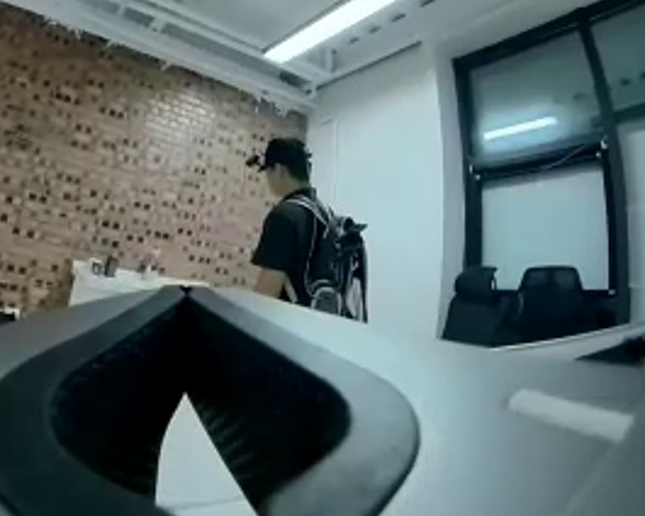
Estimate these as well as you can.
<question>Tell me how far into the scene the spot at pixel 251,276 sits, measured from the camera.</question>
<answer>Approx. 3.06 m</answer>
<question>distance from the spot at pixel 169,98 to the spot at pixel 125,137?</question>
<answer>Approx. 0.49 m</answer>
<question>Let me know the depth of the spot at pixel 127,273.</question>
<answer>Approx. 2.28 m</answer>
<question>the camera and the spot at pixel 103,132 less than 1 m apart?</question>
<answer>No</answer>
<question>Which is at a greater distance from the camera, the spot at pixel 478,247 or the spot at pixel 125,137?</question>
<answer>The spot at pixel 478,247</answer>
